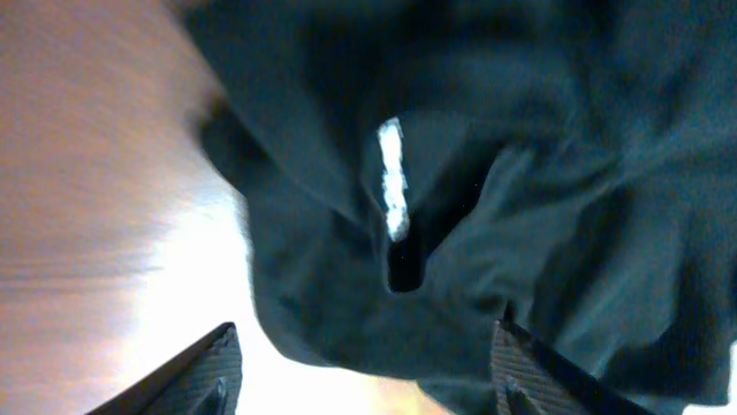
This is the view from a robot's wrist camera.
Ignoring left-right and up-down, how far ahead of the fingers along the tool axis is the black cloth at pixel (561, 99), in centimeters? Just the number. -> 6.7
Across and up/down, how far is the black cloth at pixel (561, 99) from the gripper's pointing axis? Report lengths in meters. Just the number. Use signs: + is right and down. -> (0.070, -0.048)
